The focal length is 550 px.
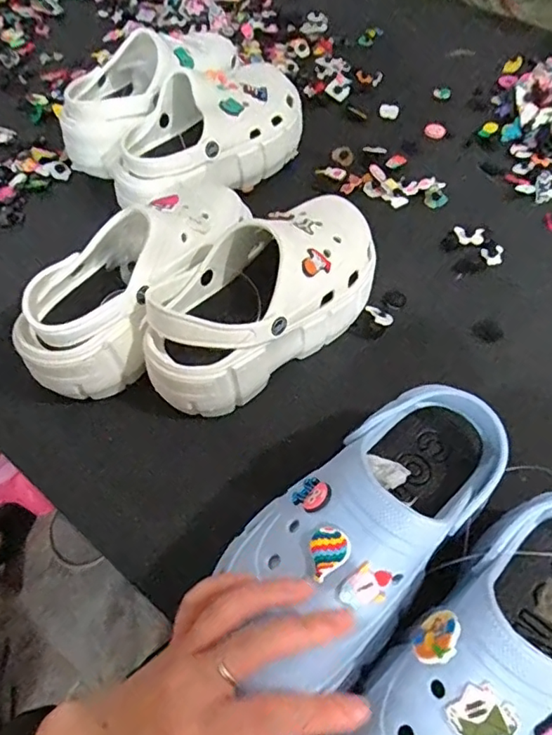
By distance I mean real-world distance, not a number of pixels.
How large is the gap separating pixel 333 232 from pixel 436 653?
1.111 ft

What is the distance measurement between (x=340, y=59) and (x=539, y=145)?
32.4cm

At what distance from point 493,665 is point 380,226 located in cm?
45.3

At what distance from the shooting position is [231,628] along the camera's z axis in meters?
0.275

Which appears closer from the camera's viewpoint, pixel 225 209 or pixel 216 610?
pixel 216 610

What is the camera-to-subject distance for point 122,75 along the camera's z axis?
642 millimetres

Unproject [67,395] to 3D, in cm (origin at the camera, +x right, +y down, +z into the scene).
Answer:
(-17.5, 2.3, 46.1)

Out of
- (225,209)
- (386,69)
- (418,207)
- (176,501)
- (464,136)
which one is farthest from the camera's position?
(386,69)

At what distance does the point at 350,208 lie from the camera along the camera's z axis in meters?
0.515

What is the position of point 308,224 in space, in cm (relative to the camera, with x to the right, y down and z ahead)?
(2.8, -12.4, 47.6)

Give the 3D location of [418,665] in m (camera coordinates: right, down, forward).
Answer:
(0.073, 0.153, 0.282)

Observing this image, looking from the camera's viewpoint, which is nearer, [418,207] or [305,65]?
[418,207]

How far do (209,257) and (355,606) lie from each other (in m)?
0.291

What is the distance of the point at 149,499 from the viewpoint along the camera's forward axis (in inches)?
17.06

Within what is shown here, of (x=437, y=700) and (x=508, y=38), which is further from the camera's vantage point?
(x=508, y=38)

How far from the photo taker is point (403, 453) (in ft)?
1.270

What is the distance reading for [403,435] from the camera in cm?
39.5

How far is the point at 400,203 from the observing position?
63.0cm

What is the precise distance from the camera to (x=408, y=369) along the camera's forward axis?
1.646 feet

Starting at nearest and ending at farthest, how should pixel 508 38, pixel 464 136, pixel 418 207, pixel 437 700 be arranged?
1. pixel 437 700
2. pixel 418 207
3. pixel 464 136
4. pixel 508 38

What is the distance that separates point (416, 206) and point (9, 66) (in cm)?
63.3

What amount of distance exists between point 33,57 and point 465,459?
0.863 m

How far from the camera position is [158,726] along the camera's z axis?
26.1cm
